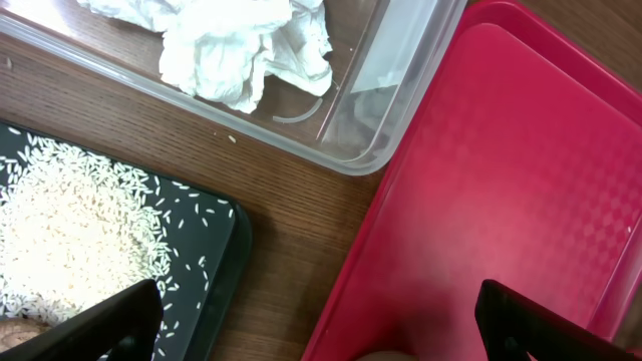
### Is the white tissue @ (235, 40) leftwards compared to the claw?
yes

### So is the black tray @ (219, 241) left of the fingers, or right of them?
left

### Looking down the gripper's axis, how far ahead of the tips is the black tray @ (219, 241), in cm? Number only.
11.5

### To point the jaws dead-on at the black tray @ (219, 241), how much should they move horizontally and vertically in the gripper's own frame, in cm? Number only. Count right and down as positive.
[-7.1, 6.5]

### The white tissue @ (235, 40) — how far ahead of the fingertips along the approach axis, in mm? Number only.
122

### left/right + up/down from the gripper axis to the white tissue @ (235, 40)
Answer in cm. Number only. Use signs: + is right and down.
[-4.6, -6.3]

